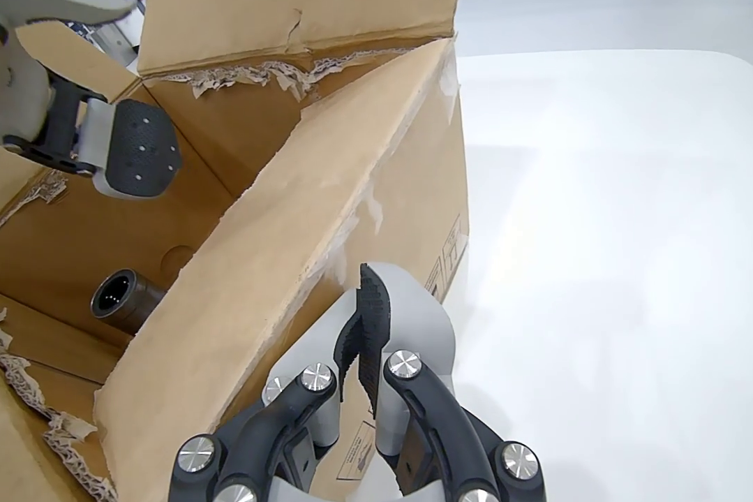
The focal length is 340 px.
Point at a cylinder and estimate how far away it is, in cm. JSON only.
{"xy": [116, 297], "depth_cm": 29.3}
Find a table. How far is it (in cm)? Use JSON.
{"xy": [606, 202], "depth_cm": 25.9}
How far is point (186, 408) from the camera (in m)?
0.12
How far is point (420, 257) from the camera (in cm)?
19.5
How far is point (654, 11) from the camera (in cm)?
122.1
